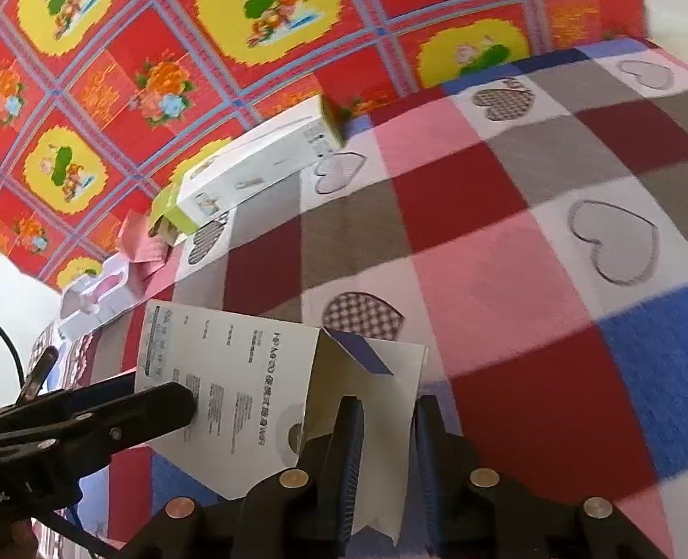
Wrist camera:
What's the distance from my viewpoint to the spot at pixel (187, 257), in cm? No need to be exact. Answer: about 35 centimeters
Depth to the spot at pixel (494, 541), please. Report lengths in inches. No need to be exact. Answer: about 2 inches
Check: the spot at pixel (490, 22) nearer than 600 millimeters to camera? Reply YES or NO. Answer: YES
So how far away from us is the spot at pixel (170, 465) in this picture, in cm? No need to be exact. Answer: about 21 centimeters
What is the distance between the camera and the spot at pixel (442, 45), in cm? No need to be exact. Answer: about 29 centimeters
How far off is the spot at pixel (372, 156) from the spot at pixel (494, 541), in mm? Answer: about 276 millimeters
